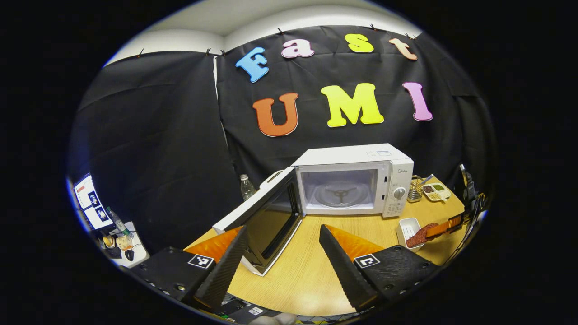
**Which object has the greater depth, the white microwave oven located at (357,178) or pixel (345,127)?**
pixel (345,127)

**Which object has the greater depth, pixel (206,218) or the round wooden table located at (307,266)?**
pixel (206,218)

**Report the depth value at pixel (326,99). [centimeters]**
73.5

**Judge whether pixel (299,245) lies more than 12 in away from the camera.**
yep

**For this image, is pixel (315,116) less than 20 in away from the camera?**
nope

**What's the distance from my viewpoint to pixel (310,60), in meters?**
0.672

